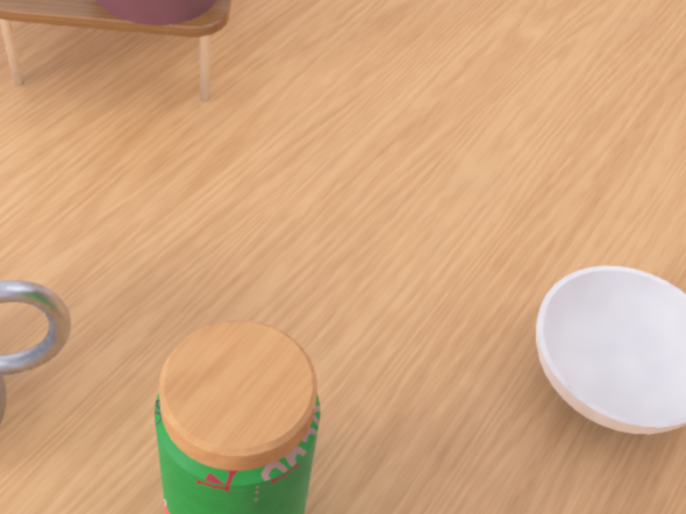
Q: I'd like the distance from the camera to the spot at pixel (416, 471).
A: 46.5 cm.
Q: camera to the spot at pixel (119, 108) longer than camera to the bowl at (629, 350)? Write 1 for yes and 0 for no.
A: 1
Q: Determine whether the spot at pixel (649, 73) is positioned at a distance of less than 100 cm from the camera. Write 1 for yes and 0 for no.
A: 1
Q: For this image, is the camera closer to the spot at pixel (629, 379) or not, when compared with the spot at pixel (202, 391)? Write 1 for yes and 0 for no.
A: 0
